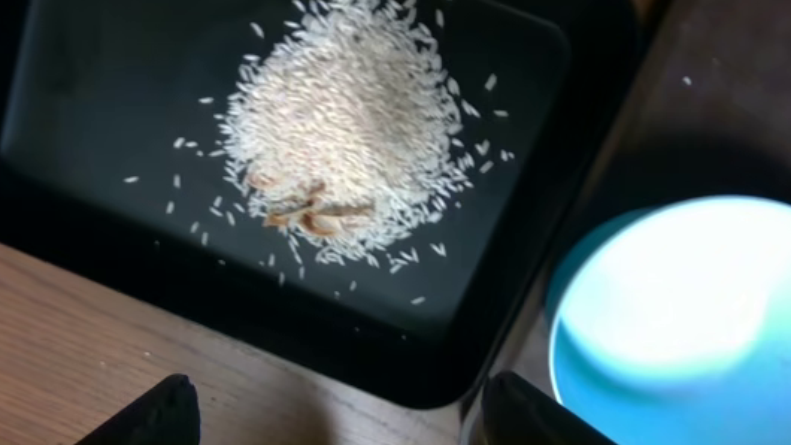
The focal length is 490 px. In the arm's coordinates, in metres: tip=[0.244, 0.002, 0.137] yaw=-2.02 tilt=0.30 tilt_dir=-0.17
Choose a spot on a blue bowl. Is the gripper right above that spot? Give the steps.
Blue bowl: pixel (723, 436)
Going straight down, the gripper lands at: (360, 247)
Gap right in the image ≈ 0.163 m
Gap up in the image ≈ -0.077 m
Image right, in the arm's axes = (cos(yaw), sin(yaw)) = (cos(-2.02), sin(-2.02)) = (-0.434, -0.901)
Image up, in the arm's axes = (-sin(yaw), cos(yaw)) = (0.901, -0.434)
Move = gap right × image right + gap up × image up = 0.163 × (-0.434, -0.901) + (-0.077) × (0.901, -0.434) = (-0.140, -0.113) m
Target = tip + move = (0.244, 0.002) + (-0.140, -0.113) = (0.104, -0.111) m
Distance to move = √((-0.140)² + (-0.113)²) = 0.180 m
Lined up (within 0.02 m)? 0.180 ≥ 0.02, so no
